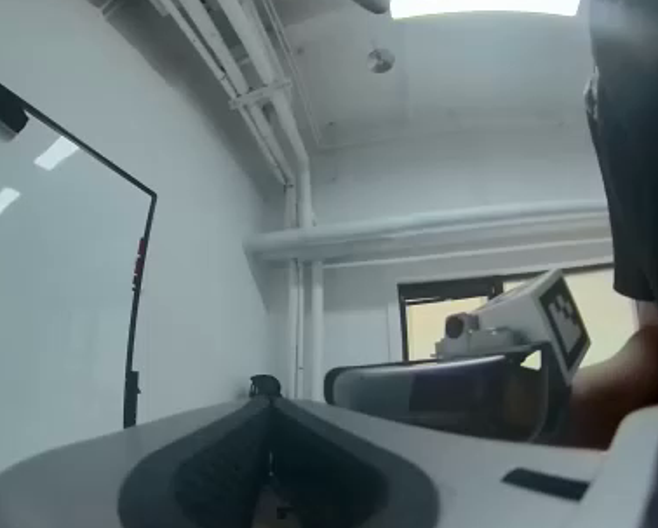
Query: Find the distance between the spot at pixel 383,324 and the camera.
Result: 2.21 meters.
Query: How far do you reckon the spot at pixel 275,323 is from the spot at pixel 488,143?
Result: 2.76 meters.
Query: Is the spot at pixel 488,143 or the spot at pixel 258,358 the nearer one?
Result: The spot at pixel 258,358.
